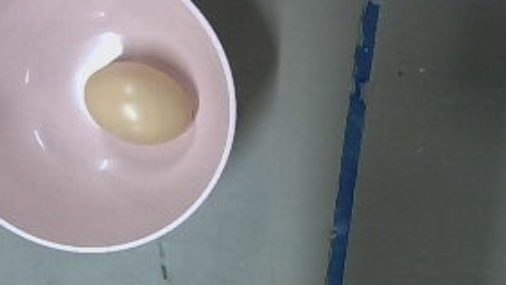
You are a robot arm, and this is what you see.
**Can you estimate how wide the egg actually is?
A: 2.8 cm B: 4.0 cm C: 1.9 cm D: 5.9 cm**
D

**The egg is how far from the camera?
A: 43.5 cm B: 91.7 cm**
A

